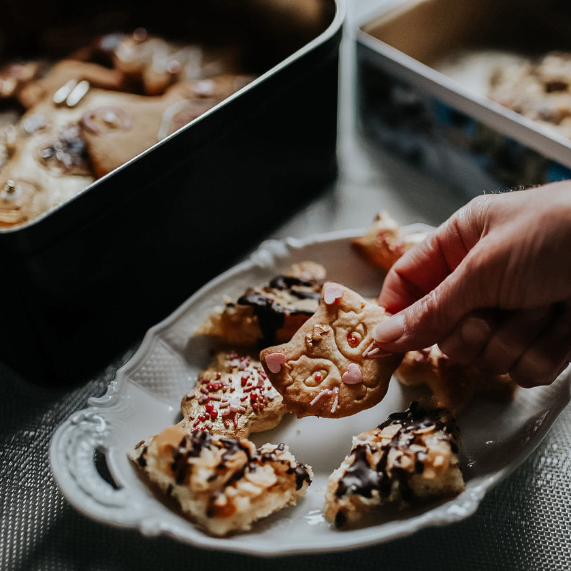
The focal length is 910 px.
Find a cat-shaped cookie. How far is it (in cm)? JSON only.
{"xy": [332, 359], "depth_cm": 42.0}
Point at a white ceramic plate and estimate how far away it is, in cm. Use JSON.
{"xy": [307, 435], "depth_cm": 43.4}
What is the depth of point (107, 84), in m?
0.562
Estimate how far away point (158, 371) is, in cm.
43.7
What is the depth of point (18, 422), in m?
0.458
